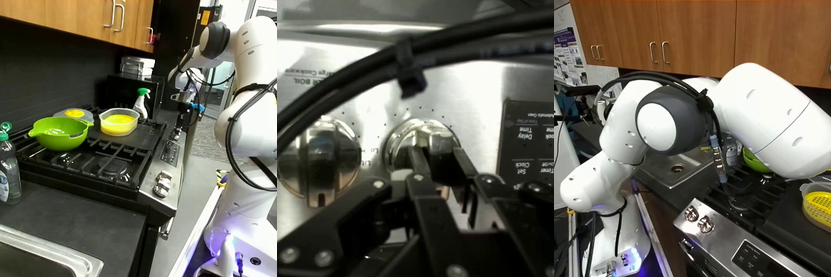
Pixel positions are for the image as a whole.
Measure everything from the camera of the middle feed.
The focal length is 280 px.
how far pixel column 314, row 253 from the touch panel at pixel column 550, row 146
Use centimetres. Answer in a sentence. In the real scene, pixel column 314, row 253 and the touch panel at pixel column 550, row 146 are separated by 21.0 centimetres, point to point.
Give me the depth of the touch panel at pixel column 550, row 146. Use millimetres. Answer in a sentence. Relative to the camera, the touch panel at pixel column 550, row 146 sits at a depth of 238 millimetres.
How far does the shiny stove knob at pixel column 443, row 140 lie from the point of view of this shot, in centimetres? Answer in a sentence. Looking through the camera, the shiny stove knob at pixel column 443, row 140 is about 17.0 centimetres away.
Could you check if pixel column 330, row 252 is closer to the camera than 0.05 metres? No.
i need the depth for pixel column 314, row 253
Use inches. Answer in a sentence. The depth of pixel column 314, row 253 is 3.2 inches.
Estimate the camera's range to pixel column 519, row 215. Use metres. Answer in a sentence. The range from the camera to pixel column 519, row 215 is 0.102 metres.
